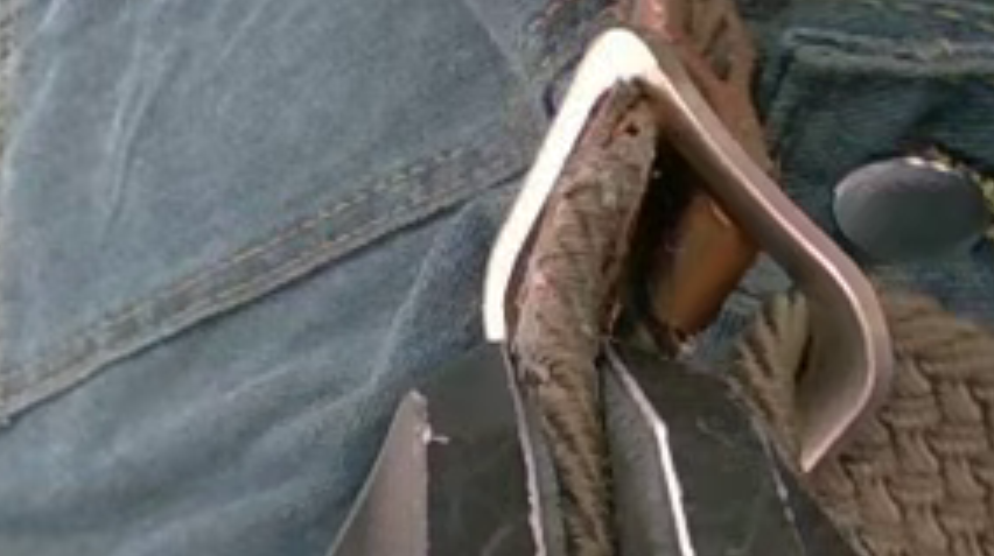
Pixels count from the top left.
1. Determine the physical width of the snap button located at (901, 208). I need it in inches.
0.5 in
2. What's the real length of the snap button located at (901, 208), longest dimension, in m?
0.017 m
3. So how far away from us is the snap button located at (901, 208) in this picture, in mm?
160 mm
